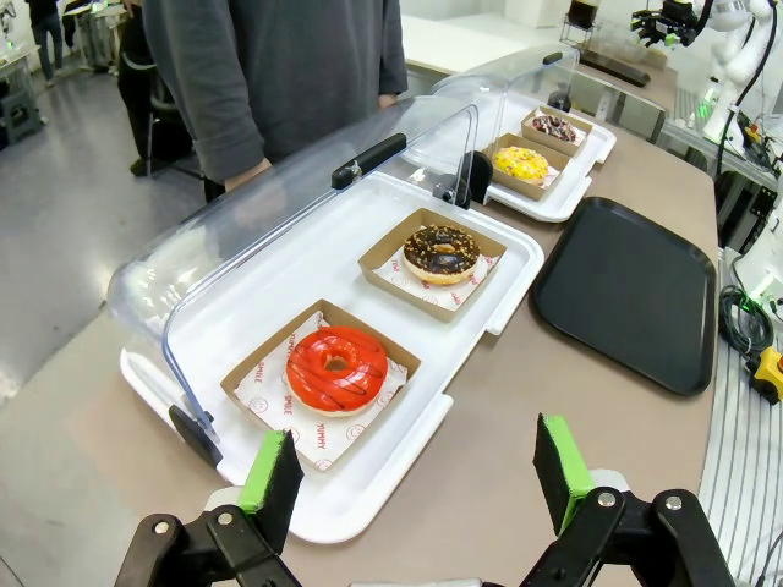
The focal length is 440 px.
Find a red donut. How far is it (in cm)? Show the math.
Pixel: (338, 366)
Edges: (293, 348), (379, 391)
Span in pixels = sqrt((379 - 293)^2 + (391 - 348)^2) = 96 px
Physical span ≈ 9.0 cm
Depth = focal length * physical span / span in pixels = 440 * 9.0 / 96 = 41.2 cm
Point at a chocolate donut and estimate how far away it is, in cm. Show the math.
Pixel: (442, 253)
Edges: (404, 254), (478, 254)
Span in pixels = 478 - 404 = 74 px
Physical span ≈ 9.3 cm
Depth = focal length * physical span / span in pixels = 440 * 9.3 / 74 = 55.3 cm
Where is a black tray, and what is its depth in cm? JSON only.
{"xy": [624, 284], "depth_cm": 56.8}
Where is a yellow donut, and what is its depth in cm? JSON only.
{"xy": [523, 164], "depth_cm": 69.2}
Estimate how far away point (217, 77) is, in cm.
47.4
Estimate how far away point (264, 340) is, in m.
0.424
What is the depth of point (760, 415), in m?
0.580
